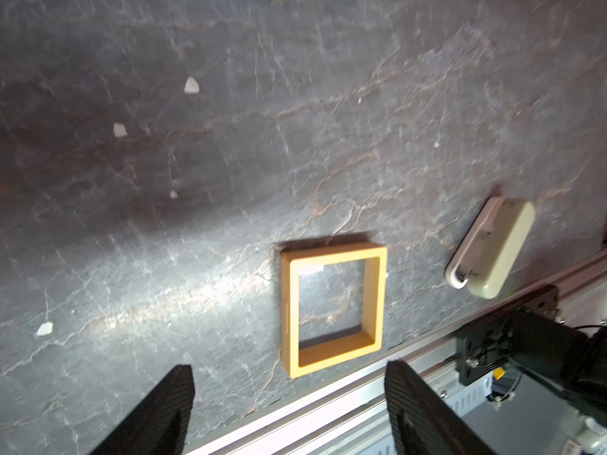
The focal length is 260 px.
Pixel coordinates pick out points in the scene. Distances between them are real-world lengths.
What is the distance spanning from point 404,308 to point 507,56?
26.5 centimetres

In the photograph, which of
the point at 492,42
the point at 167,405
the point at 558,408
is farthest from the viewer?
the point at 558,408

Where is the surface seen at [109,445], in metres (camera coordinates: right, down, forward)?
(-0.045, 0.047, 0.059)

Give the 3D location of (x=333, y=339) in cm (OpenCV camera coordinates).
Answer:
(2.6, 9.5, 24.1)

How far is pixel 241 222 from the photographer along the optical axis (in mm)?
186

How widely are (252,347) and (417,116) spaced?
0.764ft

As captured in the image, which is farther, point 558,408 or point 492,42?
point 558,408

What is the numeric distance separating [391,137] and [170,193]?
0.18 meters

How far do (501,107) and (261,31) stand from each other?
0.27m

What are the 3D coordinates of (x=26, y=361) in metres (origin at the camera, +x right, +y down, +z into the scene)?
(-0.159, 0.072, 0.143)

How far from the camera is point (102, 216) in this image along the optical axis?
0.487ft

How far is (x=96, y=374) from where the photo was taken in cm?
16.0

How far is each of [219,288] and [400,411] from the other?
13.6 centimetres

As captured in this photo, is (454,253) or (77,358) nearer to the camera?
(77,358)

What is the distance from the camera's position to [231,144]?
0.573 feet

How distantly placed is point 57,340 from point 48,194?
81mm

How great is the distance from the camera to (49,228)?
0.454ft

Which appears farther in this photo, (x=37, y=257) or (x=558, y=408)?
(x=558, y=408)

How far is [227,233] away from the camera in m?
0.18

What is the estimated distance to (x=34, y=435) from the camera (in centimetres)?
15.1

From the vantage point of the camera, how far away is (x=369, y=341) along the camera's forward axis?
240 mm

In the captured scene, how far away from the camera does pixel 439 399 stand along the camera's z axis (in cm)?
7.7

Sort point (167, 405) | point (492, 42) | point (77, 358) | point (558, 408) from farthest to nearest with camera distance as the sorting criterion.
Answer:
point (558, 408) > point (492, 42) > point (77, 358) > point (167, 405)
